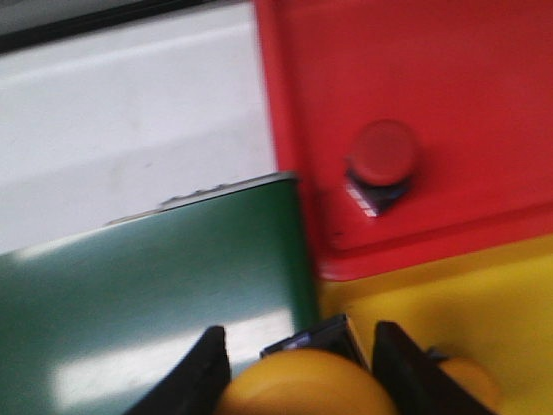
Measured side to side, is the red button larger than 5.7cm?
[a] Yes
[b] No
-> b
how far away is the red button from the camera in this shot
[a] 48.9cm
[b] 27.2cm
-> b
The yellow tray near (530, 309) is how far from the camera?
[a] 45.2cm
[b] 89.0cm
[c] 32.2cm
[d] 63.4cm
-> c
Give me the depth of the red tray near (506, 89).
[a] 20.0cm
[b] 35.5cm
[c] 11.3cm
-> b
